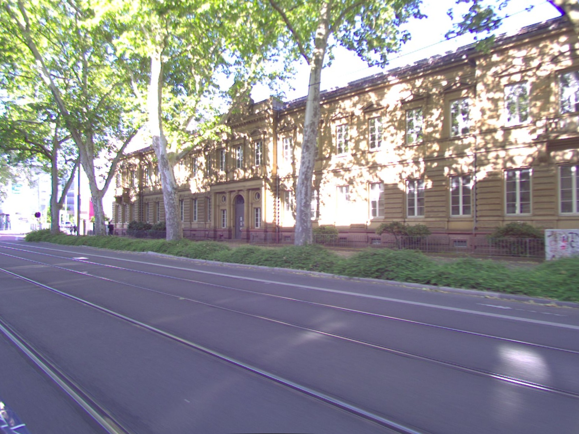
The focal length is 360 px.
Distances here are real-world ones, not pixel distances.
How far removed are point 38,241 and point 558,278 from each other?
38.6 metres

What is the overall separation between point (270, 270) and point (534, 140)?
13.5 metres

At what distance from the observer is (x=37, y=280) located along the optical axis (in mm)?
9575

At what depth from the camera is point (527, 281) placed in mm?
8339

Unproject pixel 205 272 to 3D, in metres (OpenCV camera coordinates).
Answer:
(-2.82, 1.79, 11.95)

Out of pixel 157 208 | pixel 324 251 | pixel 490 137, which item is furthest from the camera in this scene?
pixel 157 208

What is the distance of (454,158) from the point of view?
2023 cm

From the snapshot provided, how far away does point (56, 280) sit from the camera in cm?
968

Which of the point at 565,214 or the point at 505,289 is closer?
the point at 505,289

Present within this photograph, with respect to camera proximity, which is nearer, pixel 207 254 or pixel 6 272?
pixel 6 272

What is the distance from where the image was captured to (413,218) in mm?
22013

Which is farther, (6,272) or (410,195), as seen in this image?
(410,195)

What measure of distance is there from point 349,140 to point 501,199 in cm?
988

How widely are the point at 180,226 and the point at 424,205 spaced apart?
16287 millimetres

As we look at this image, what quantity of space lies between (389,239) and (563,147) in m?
9.49

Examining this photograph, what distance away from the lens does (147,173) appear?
4321 cm

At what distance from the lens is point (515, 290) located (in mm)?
8223

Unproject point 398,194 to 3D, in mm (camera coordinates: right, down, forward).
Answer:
(6614, -1319, 22241)

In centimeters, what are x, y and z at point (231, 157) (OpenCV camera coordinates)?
(-516, -505, 3157)

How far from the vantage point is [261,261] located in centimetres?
1355

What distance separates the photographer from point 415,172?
70.8 feet

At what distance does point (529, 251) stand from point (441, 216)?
5274 mm

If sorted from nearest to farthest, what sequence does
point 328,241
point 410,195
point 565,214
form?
1. point 565,214
2. point 328,241
3. point 410,195
